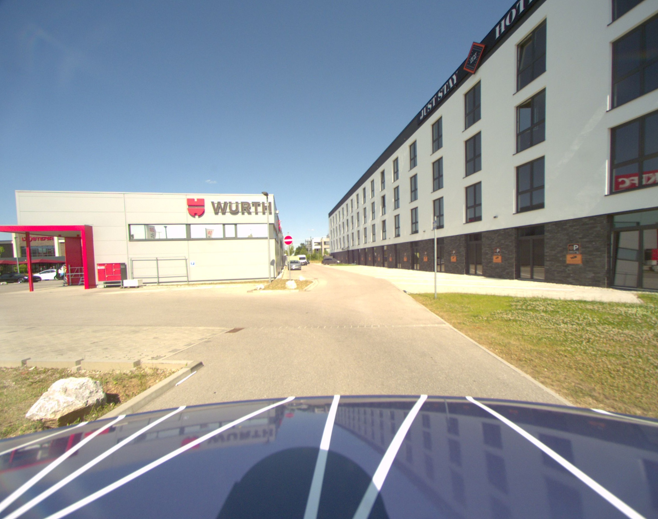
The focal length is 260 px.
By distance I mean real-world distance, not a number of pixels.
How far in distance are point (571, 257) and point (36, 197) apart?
31.1m

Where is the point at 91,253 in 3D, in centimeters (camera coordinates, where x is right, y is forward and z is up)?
(-1630, 1829, 35)

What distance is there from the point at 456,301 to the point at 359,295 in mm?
3998

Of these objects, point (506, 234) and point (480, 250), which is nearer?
point (506, 234)

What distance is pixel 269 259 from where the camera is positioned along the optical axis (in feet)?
66.3

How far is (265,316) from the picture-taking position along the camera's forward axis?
839 centimetres

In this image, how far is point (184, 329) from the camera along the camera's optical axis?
7.37 meters

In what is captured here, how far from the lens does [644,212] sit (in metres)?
8.51

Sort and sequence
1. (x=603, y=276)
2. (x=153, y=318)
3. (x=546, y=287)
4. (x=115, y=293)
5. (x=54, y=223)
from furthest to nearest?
(x=54, y=223) → (x=115, y=293) → (x=546, y=287) → (x=603, y=276) → (x=153, y=318)

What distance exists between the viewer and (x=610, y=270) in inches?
378

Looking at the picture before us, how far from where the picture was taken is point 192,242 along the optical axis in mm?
19396

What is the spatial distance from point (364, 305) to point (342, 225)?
1972 inches

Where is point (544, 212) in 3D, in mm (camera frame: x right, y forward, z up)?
(10308, 12004, 2255)

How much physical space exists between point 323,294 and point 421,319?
5953 mm

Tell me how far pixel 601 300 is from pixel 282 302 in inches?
442

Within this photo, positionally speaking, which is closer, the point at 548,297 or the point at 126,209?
the point at 548,297

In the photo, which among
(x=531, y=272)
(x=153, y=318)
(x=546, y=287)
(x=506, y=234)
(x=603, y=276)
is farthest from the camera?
(x=506, y=234)

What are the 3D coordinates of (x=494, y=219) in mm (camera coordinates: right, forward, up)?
(9879, 15068, 2394)

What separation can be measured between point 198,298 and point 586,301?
15.5 metres

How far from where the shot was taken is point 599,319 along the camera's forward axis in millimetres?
5822

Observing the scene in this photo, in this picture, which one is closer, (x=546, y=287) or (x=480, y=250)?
(x=546, y=287)

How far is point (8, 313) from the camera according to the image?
1089cm

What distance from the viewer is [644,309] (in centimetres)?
656
